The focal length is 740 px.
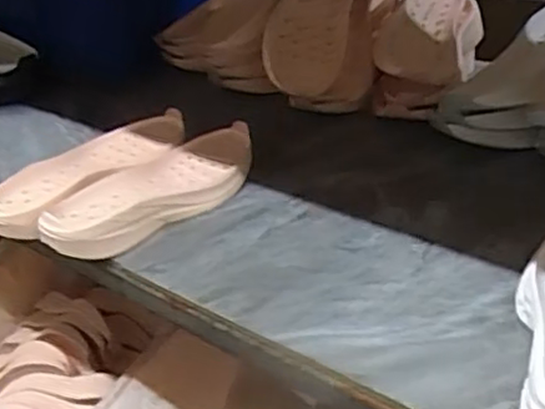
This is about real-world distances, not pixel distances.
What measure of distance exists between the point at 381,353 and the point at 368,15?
507mm

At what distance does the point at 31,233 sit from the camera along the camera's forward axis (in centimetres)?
77.9

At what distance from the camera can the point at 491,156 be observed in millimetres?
856

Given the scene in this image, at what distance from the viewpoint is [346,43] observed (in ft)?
3.060

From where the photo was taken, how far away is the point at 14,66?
1079mm

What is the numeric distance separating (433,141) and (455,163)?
0.050m

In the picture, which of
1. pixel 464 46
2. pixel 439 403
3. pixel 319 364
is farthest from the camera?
pixel 464 46

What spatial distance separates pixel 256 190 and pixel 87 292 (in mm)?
887

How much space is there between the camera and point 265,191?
83.8 centimetres

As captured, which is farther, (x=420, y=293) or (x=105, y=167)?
(x=105, y=167)

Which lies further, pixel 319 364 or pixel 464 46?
pixel 464 46

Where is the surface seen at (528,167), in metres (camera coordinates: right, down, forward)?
(0.285, -0.042, 0.831)

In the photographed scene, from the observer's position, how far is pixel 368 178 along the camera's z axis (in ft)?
2.715

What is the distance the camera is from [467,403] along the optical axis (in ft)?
1.811

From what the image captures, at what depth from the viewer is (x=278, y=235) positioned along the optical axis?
765 millimetres

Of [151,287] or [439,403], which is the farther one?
[151,287]

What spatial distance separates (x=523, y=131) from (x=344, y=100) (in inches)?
8.53

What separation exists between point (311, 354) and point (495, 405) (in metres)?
0.149

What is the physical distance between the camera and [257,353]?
2.144 feet

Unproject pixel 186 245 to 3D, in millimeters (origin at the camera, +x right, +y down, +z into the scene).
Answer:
(-88, 41, 767)

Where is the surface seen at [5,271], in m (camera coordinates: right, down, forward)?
(-0.549, 0.136, 1.537)

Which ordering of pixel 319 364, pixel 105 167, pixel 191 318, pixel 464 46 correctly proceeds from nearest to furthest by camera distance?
pixel 319 364 < pixel 191 318 < pixel 105 167 < pixel 464 46

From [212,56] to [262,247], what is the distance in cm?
39.1
